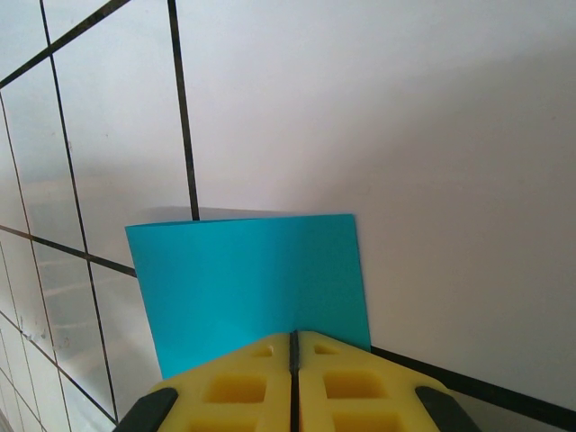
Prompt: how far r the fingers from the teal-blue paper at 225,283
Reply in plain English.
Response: From the fingertips, the distance to the teal-blue paper at 225,283 comes to 2.9 centimeters.

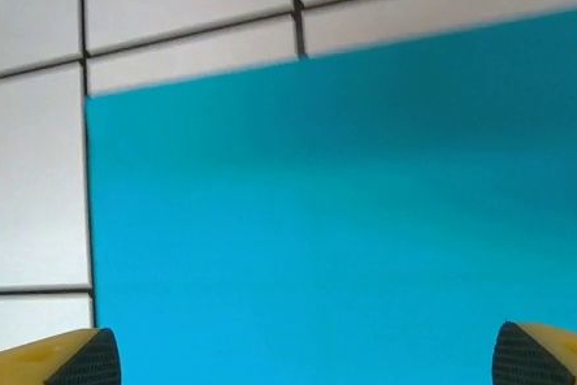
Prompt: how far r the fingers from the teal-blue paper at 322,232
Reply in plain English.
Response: From the fingertips, the distance to the teal-blue paper at 322,232 comes to 9.0 centimeters.

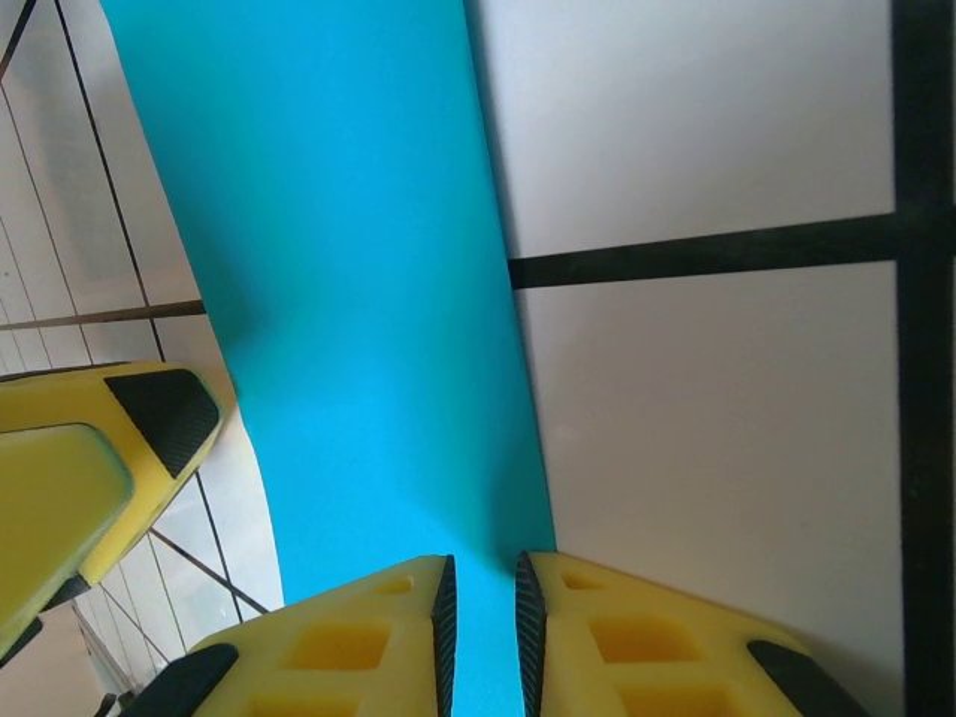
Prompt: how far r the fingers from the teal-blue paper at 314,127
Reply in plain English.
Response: From the fingertips, the distance to the teal-blue paper at 314,127 comes to 8.0 centimeters.

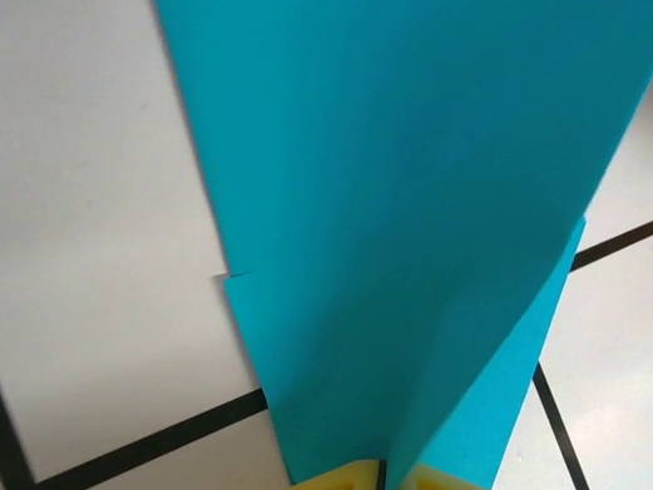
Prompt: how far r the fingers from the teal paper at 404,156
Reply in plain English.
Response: From the fingertips, the distance to the teal paper at 404,156 comes to 7.0 centimeters.

